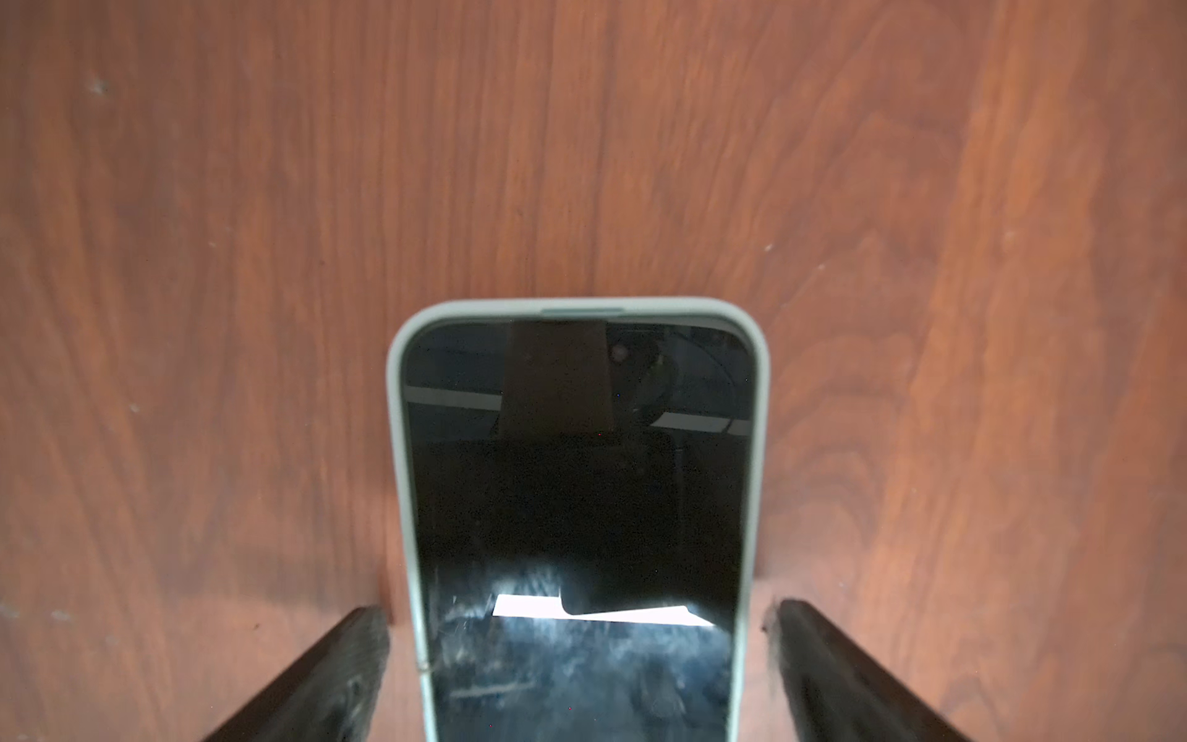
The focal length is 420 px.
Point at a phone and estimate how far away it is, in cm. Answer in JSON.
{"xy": [577, 481], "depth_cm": 9.4}
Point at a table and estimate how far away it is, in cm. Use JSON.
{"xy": [193, 257], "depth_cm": 8.5}
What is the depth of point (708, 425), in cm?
9.1
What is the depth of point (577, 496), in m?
0.094
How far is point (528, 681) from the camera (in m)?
0.102
